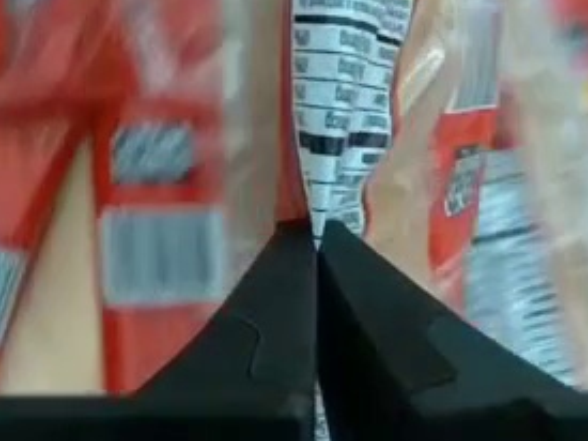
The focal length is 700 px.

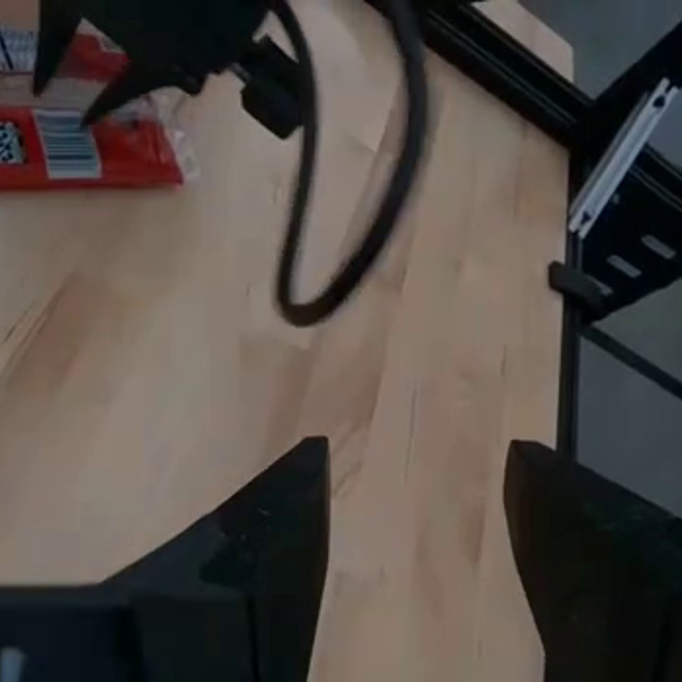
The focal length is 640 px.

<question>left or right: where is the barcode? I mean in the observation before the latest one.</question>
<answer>Left.</answer>
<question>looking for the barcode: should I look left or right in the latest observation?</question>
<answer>Left.</answer>
